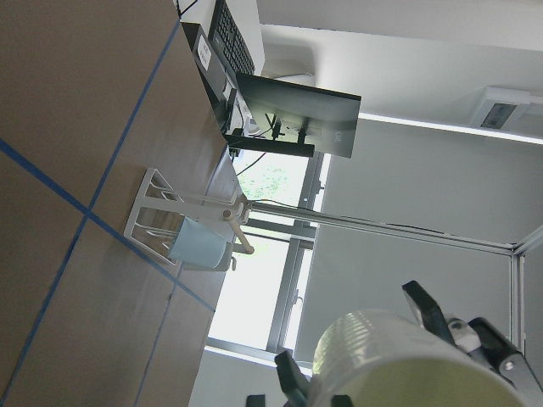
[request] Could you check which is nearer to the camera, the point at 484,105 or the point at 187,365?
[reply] the point at 187,365
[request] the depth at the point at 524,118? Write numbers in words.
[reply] ninety-six inches
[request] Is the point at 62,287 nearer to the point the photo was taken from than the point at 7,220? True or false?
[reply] false
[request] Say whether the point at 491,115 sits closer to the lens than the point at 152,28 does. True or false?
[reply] false
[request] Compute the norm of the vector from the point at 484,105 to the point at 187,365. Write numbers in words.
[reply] eighty-seven inches
